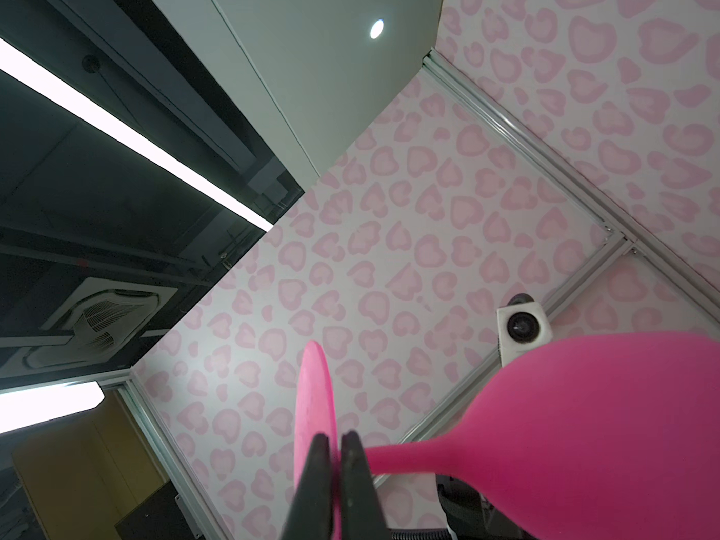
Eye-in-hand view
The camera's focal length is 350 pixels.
Question: Can you tell me which is farther away, the surface at (187, 523) or the surface at (716, 128)?
Answer: The surface at (187, 523).

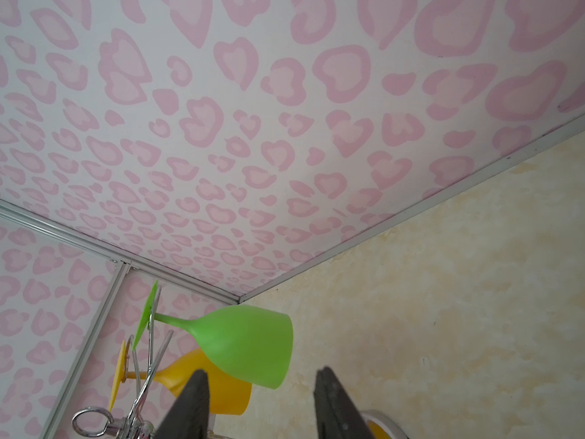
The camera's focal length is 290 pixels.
Question: Can you tell me which is farther away, the surface at (549, 279) or the surface at (444, 202)?
Answer: The surface at (444, 202).

